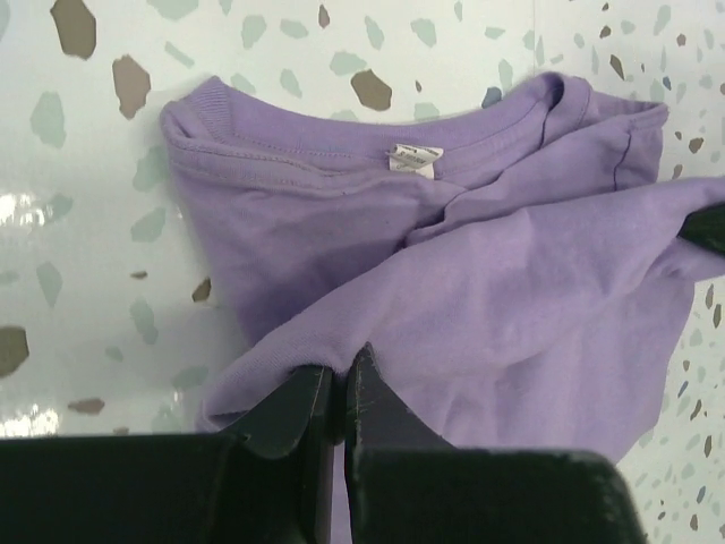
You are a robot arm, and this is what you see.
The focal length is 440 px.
> In three-dimensional space, how far apart are the spot at (423, 48) and the white neck label at pixel (416, 159)? A rough figure will do.
around 55 millimetres
> In three-dimensional space, how far apart are the spot at (428, 128) and the spot at (230, 247)? A rough figure will do.
around 107 millimetres
> In three-dimensional space, how far apart are the spot at (654, 359) and the spot at (688, 255)? A rough figure will do.
around 81 millimetres
> In three-dimensional space, how far apart are the spot at (484, 390) and the spot at (693, 121)? A rough figure will do.
around 268 millimetres
> Under 440 millimetres from the camera, the white neck label at pixel (416, 159)?
yes
